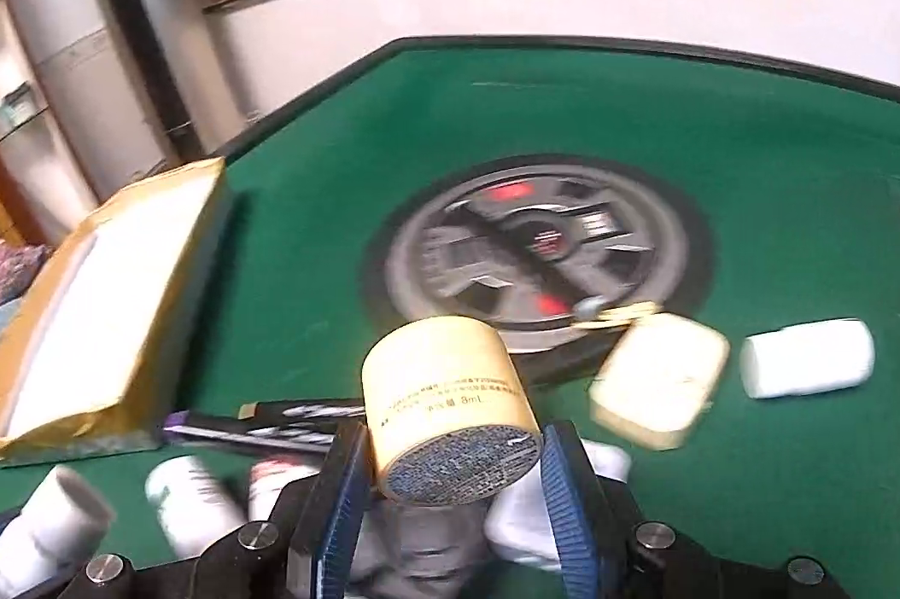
From the camera, how far is the flat yellow tin at pixel <659, 375>? Roughly is fine. 0.21 m.
Can you tell whether the short yellow cylinder at pixel <446, 401> is broader than 0.06 m? nope
between the round grey hub at pixel <539, 241> and the short yellow cylinder at pixel <446, 401> which is further from camera The round grey hub is more distant.
Estimate the true distance between the round grey hub at pixel <539, 241> and the short yellow cylinder at pixel <446, 401>. Roughly is fine. About 0.23 m.
